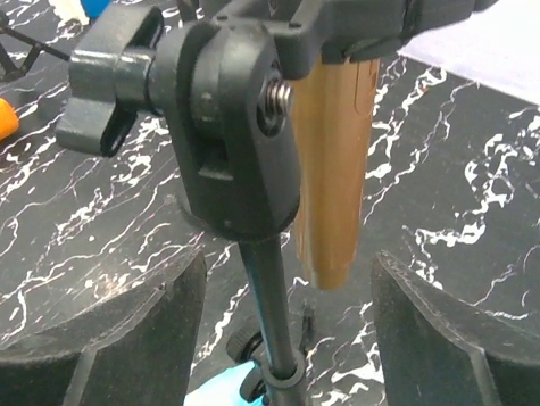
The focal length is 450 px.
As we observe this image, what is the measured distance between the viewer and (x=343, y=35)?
95mm

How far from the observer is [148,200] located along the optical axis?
0.455 metres

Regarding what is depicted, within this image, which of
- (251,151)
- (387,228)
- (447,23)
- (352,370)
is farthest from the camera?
(387,228)

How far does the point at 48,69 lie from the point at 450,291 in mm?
564

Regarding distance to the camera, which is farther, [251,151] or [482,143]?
[482,143]

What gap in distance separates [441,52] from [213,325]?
413 mm

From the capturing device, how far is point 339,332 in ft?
1.168

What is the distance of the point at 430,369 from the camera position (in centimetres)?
8.3

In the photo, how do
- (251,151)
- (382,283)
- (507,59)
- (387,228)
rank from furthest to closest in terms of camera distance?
(507,59), (387,228), (382,283), (251,151)

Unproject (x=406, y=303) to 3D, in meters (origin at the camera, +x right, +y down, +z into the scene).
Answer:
(0.031, 0.022, 0.098)

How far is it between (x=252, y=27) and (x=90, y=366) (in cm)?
5.4

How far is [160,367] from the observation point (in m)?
0.097

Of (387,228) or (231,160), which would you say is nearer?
(231,160)

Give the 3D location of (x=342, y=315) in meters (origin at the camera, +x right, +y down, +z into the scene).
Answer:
(0.060, 0.092, 0.364)

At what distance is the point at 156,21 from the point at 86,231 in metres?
0.396

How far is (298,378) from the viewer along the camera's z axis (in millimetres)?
185

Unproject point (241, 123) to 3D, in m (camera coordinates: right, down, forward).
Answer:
(-0.004, -0.012, 0.066)

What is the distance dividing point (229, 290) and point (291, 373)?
21.1 centimetres

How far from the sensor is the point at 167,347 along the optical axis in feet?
0.334

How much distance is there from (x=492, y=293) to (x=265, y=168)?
0.354m

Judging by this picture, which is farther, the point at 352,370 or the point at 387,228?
the point at 387,228

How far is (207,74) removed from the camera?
0.065 m

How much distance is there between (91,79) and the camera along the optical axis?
72 mm
